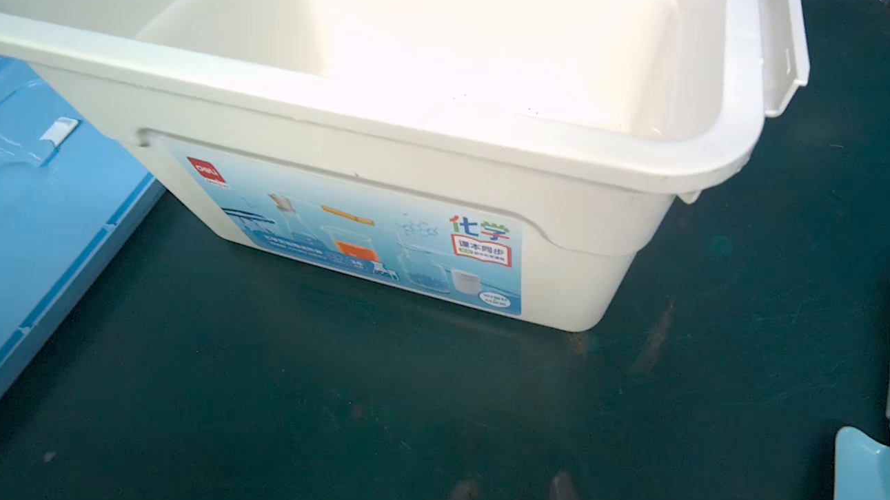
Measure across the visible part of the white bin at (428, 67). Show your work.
Real size ≈ 30.5 cm
Edges: (63, 95), (791, 95)
Size in pixels = 791 − 63 = 728 px
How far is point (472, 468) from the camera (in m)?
0.249
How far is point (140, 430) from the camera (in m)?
0.262
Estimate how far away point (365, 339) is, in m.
0.289
